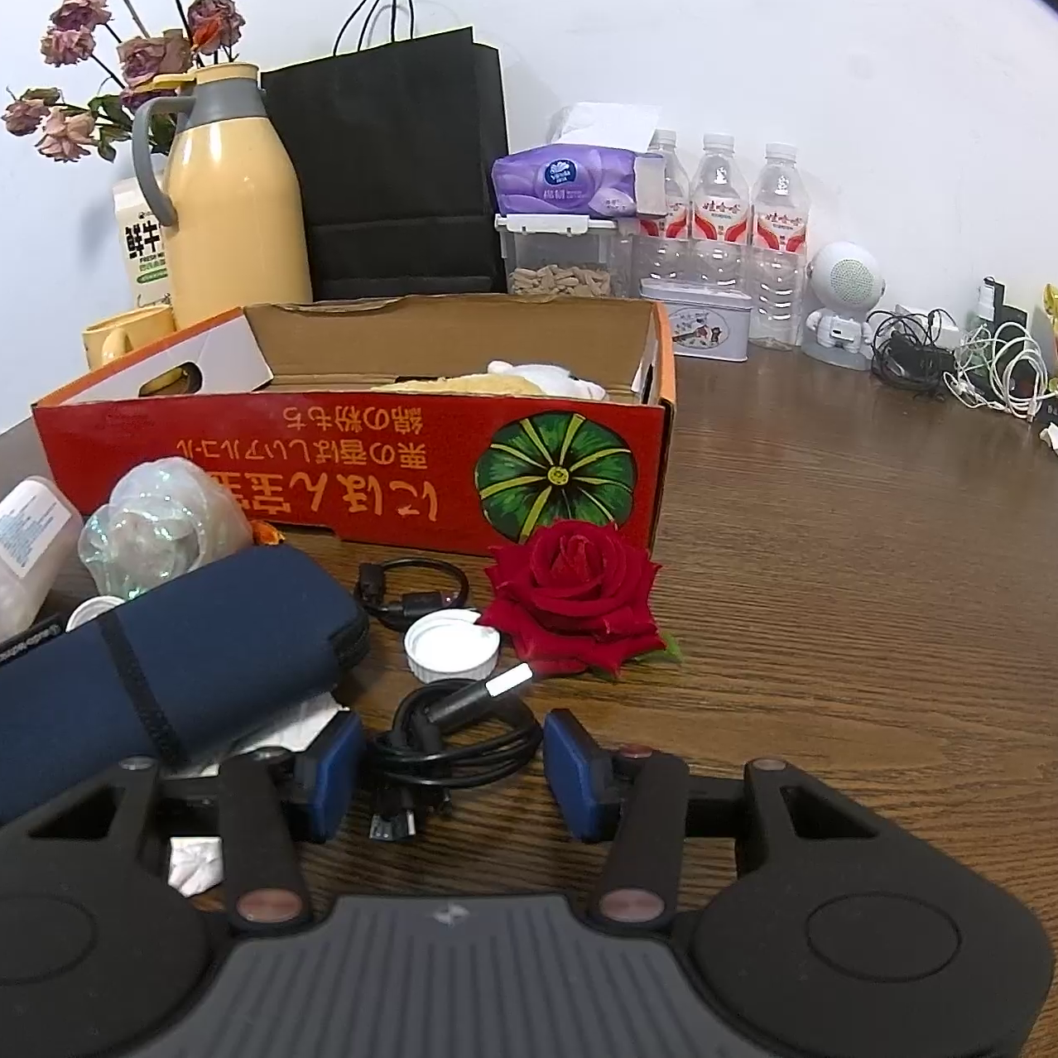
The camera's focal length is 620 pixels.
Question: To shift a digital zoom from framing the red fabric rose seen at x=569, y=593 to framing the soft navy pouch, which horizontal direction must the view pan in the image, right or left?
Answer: left

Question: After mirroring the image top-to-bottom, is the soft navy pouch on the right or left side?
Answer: left

